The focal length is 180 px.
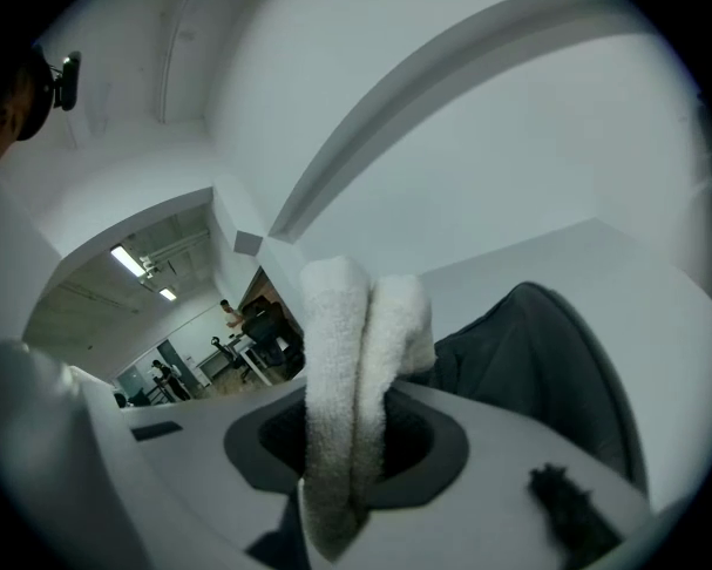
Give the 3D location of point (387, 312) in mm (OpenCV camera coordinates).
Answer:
(15, 13, 84)

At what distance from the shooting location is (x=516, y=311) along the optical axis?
14.1 centimetres

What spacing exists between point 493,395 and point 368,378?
0.373 feet

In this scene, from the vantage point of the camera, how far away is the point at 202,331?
4.015m

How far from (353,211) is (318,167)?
0.970 feet

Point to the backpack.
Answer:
[530, 357]

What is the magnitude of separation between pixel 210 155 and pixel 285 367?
290.2cm

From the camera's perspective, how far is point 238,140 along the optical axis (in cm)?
95.1

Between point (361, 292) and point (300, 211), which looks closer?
point (361, 292)

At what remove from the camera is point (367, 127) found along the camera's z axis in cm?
63.9

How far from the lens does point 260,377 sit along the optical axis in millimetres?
2041

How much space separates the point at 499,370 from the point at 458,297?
39.3cm

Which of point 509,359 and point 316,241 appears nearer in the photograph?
point 509,359

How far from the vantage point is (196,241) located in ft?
8.379

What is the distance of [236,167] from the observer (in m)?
1.124

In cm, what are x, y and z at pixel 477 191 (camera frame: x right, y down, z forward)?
(45.3, -34.8, 54.2)

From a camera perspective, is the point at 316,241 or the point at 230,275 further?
the point at 230,275

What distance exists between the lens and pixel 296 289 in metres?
1.328

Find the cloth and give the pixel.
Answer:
(351, 374)
